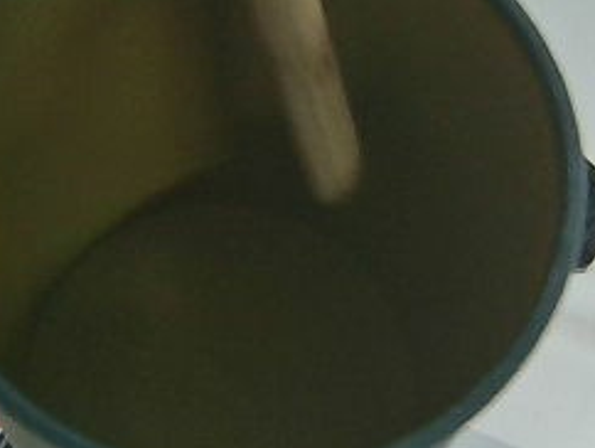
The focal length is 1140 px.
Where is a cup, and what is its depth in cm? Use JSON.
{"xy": [220, 360], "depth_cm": 17.5}
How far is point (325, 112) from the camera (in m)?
0.155
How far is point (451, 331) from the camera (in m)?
0.150
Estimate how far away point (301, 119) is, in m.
0.158
